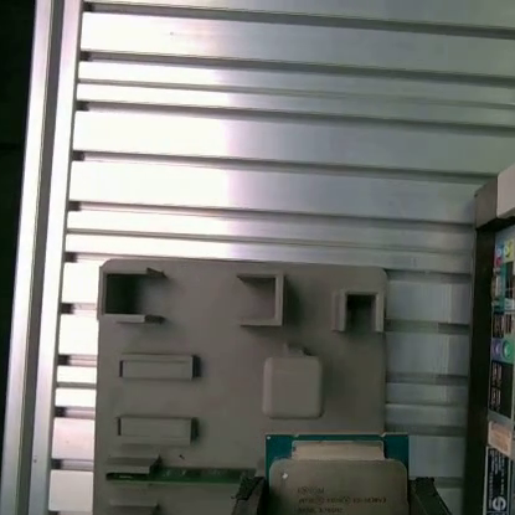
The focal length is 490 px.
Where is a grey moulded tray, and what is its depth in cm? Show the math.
Location: (223, 323)
Edge pixels: (96, 397), (385, 401)
Apparent span = √((385 - 96)² + (401 - 397)²) = 289 px
True span ≈ 21.8 cm
Depth = focal length · true span / apparent span = 490 · 21.8 / 289 = 37.0 cm
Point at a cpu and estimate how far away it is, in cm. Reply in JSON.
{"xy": [334, 514], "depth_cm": 15.0}
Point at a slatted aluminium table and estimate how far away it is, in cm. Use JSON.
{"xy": [286, 124], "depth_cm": 38.4}
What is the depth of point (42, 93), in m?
0.380
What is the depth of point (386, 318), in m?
0.382
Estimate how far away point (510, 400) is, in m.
0.328
